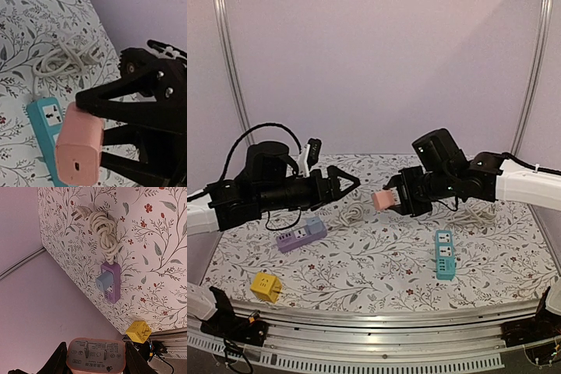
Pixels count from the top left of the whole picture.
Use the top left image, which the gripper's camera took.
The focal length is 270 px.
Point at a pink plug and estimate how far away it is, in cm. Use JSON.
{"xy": [80, 145], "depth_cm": 15.5}
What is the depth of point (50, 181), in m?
0.413
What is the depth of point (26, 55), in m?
0.509
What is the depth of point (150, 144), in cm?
20.5
